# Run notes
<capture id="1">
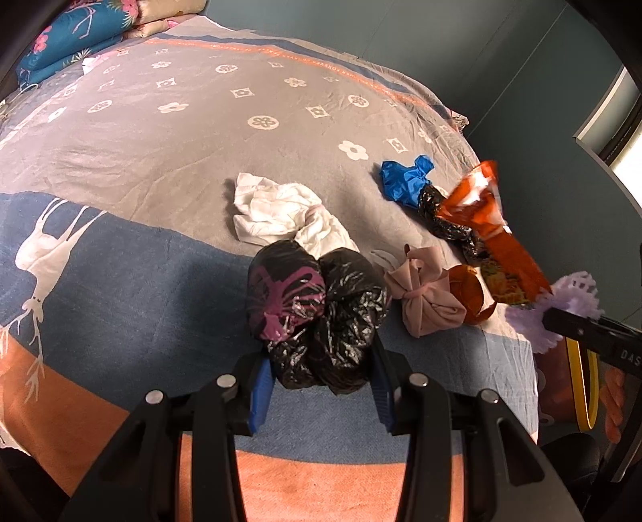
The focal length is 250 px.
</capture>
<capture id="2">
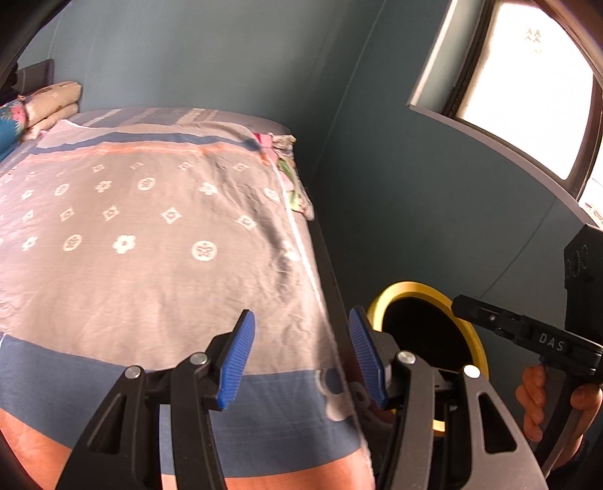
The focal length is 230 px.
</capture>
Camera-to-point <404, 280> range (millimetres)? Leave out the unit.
689
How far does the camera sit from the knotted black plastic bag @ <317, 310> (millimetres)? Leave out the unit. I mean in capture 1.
99
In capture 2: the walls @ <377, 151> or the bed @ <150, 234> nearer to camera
bed
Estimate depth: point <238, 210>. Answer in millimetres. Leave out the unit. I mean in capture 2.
483
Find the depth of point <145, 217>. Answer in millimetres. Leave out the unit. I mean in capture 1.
161
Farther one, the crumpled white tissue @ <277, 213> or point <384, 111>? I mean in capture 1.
point <384, 111>
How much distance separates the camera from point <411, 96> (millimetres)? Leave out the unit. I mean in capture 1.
546
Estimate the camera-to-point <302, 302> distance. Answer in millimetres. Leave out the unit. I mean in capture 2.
358
